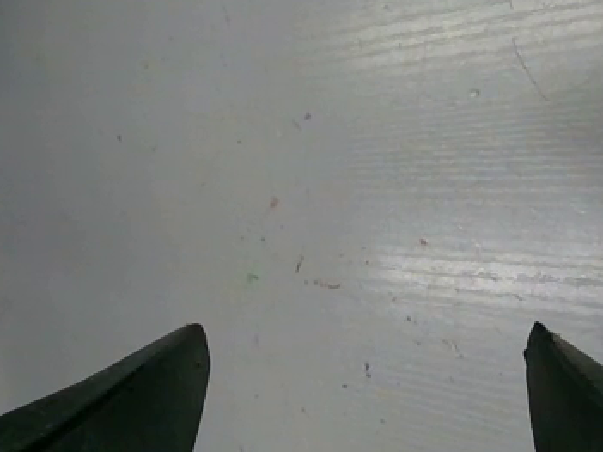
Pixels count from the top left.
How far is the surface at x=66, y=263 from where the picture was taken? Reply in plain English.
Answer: The camera is 412 millimetres from the surface at x=66, y=263.
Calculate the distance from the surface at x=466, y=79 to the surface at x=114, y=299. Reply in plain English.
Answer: roughly 246 millimetres
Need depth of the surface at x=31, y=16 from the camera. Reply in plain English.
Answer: About 376 millimetres from the camera.
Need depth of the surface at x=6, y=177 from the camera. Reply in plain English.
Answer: I'd estimate 435 millimetres.
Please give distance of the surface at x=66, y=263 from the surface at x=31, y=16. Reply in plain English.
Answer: Approximately 136 millimetres.
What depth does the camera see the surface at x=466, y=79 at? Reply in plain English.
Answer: It's about 218 millimetres away.
